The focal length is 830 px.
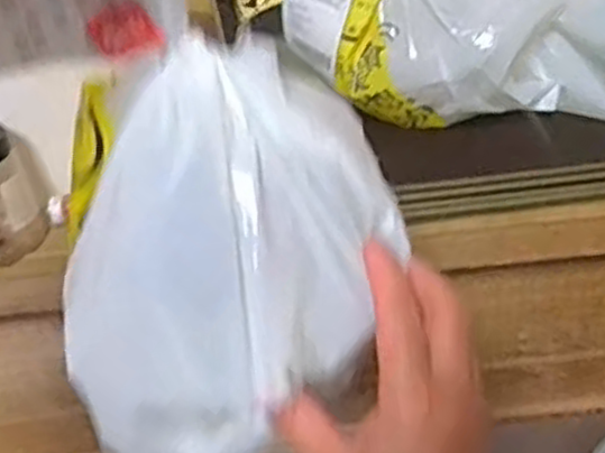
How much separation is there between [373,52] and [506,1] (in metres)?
0.100

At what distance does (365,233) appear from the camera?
381mm

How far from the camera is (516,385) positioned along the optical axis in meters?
0.796

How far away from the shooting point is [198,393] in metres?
0.354

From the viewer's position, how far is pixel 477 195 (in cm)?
59.3

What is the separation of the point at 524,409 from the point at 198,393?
54.7 centimetres

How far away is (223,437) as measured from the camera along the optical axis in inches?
15.52

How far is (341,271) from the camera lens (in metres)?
0.364

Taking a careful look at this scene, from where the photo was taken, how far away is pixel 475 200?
59.6 cm

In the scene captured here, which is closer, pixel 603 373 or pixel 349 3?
pixel 349 3

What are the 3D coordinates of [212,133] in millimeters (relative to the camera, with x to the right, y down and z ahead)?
(-35, -37, 333)

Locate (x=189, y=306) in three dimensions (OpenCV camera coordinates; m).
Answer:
(-0.045, 0.032, 0.338)

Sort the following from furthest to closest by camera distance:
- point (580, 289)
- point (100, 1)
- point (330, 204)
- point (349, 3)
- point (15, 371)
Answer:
point (15, 371), point (580, 289), point (349, 3), point (330, 204), point (100, 1)

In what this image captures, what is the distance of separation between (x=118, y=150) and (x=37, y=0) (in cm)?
6.8

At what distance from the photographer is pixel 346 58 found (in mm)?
592

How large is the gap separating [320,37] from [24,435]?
0.516 meters

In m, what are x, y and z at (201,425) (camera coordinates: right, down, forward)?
(-0.046, 0.092, 0.391)

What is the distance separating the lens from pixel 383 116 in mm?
623

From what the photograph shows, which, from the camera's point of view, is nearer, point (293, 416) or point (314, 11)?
point (293, 416)

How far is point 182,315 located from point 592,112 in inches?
16.04

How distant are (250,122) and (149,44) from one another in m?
0.052

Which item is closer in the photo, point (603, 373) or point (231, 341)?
point (231, 341)

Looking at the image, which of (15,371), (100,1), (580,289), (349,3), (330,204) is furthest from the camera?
(15,371)
